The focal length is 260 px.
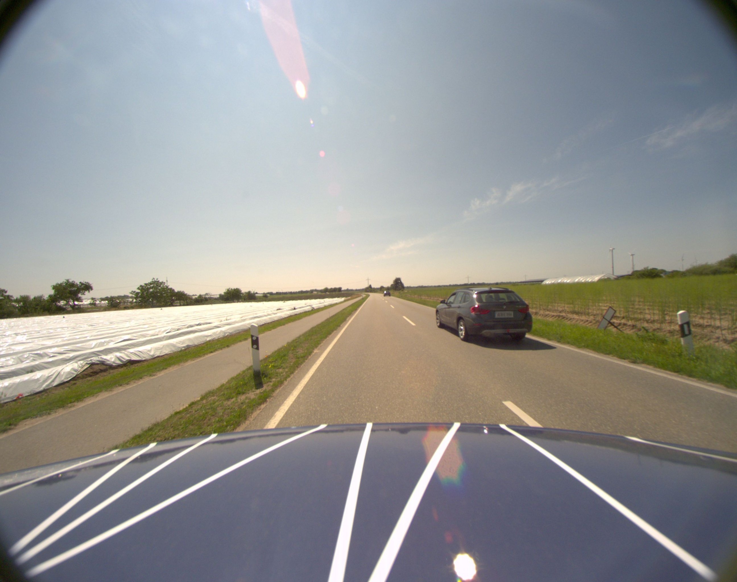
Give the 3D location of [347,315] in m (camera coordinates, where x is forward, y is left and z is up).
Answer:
(18.08, 1.58, -1.53)

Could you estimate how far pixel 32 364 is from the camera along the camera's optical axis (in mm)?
9593

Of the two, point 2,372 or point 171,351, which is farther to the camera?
point 171,351

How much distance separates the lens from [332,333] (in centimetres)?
1046

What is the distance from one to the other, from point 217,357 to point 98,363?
3453 mm

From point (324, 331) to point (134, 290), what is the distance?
90269mm

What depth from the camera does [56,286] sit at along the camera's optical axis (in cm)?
5430

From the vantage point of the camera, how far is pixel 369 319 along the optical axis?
14.9m

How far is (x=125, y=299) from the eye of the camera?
66.9 meters

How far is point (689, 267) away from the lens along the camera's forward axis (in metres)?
72.2

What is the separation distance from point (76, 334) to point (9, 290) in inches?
2031

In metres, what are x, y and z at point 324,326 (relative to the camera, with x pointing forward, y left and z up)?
(13.52, 2.35, -1.68)

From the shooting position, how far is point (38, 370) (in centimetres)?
796

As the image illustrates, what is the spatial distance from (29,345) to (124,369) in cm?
1162

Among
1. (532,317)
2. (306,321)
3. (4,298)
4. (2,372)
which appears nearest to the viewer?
(532,317)

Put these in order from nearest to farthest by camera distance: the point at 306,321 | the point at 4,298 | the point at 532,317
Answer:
the point at 532,317 → the point at 306,321 → the point at 4,298

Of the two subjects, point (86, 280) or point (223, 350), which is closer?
point (223, 350)

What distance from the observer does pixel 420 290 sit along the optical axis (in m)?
52.0

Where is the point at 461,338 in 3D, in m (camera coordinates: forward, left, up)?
(8.10, -2.85, -1.39)

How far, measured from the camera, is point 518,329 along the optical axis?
4.97 m

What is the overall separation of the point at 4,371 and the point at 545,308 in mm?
16464

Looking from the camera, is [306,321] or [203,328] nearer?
[203,328]

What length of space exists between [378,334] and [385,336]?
46cm
